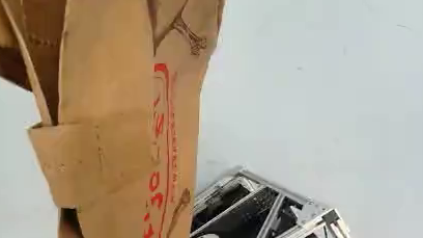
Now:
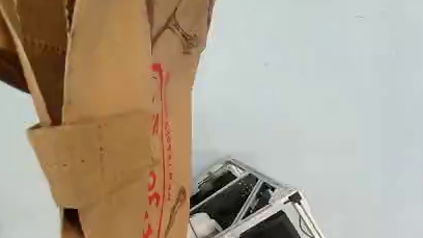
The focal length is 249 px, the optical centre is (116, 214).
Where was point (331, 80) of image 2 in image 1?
[367, 94]
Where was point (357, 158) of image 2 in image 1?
[387, 183]
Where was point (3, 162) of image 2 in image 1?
out of view
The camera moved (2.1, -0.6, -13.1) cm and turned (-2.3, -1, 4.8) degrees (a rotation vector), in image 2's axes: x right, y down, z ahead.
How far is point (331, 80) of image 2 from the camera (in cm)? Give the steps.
In image 1: (367, 94)
Lens distortion: too large to triangulate
Depth ≈ 93.4 cm
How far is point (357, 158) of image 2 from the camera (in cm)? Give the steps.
In image 1: (387, 183)
Lens distortion: too large to triangulate
Depth ≈ 102.9 cm
